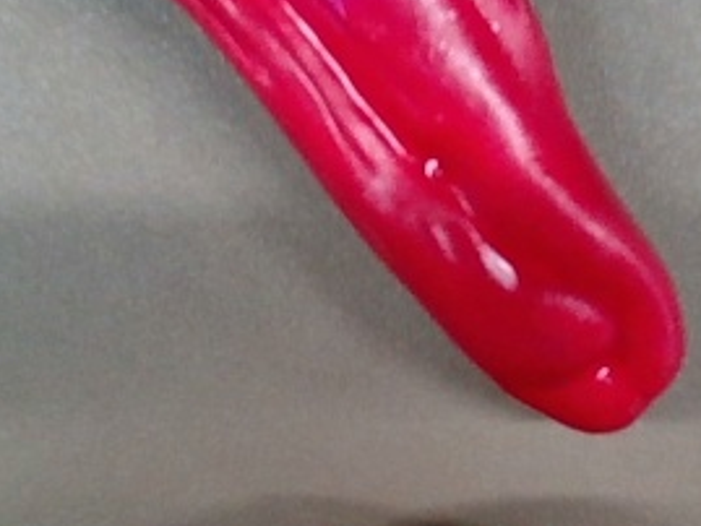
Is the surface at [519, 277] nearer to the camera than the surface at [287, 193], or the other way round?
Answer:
surface at [519, 277]
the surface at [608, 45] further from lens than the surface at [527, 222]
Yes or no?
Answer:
Yes
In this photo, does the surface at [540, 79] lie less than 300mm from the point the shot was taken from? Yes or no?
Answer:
Yes
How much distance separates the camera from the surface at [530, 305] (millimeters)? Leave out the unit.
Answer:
121
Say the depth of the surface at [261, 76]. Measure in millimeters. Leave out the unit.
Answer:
119
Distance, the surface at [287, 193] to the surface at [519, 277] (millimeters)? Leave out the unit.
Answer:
43
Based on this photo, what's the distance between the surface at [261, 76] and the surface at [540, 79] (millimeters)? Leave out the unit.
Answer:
32
